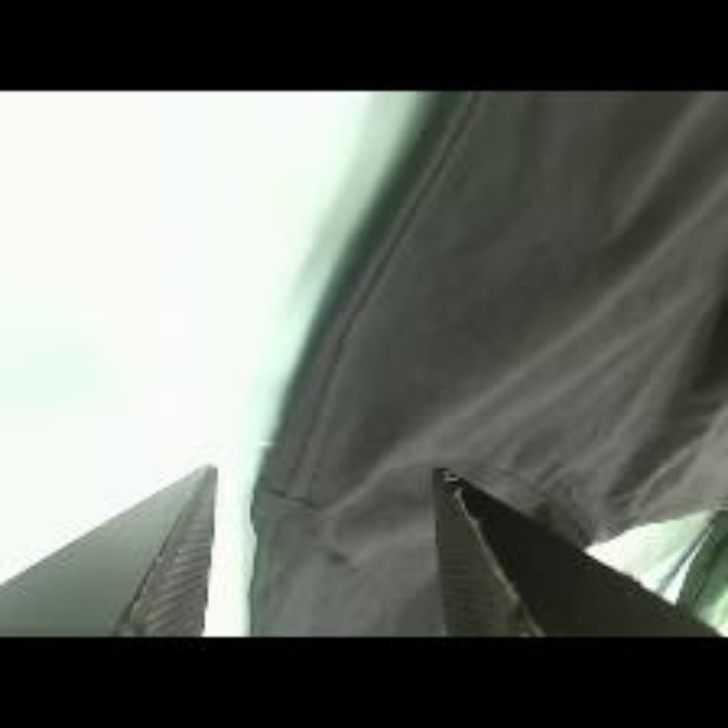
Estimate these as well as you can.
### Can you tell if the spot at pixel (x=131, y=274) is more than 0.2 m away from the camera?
No.

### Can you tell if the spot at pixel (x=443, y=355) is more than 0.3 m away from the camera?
No.

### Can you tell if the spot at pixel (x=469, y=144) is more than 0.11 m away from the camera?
Yes.

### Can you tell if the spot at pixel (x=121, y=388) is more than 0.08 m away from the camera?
Yes.

